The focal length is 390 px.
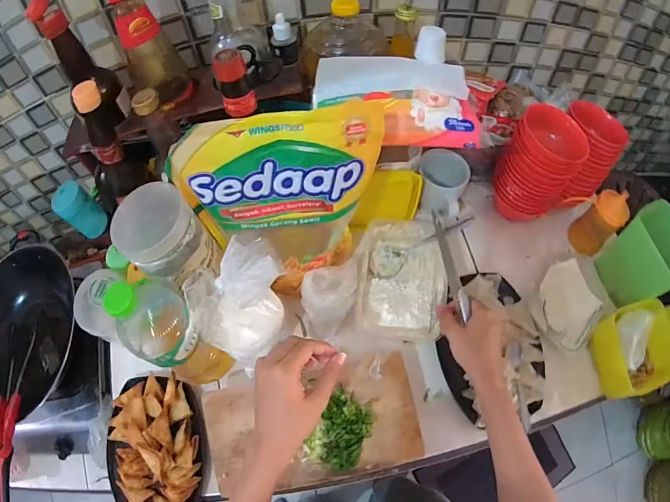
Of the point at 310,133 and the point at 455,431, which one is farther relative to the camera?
the point at 455,431

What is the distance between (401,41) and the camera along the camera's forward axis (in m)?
0.492

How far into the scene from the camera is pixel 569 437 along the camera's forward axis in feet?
3.871

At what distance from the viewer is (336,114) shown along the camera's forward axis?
1.077 feet

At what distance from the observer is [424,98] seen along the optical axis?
0.402 meters

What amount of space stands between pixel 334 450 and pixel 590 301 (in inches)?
17.11

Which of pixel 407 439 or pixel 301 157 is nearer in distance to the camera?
pixel 301 157

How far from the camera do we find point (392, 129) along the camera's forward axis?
40.2 centimetres

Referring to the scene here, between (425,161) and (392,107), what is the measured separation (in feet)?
0.693

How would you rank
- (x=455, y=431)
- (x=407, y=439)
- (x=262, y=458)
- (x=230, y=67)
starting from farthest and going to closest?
(x=455, y=431) → (x=407, y=439) → (x=230, y=67) → (x=262, y=458)

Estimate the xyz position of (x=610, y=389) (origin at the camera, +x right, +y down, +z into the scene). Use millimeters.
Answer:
(399, 182, 429)

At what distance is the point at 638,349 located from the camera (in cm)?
41.0

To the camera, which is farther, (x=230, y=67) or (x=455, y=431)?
(x=455, y=431)

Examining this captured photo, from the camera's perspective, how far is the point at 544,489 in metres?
0.306

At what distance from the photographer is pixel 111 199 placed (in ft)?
1.484

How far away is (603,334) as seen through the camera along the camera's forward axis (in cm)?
45.3

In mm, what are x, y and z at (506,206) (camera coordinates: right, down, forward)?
(263, -75, 559)

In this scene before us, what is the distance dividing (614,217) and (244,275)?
1.754 ft

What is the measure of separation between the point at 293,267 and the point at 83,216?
296mm

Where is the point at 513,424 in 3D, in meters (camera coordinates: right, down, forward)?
(0.190, 0.177, 0.349)

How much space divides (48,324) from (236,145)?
1.866ft

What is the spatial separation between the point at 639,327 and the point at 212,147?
0.580 m

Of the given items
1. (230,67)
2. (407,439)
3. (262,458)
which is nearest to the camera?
(262,458)
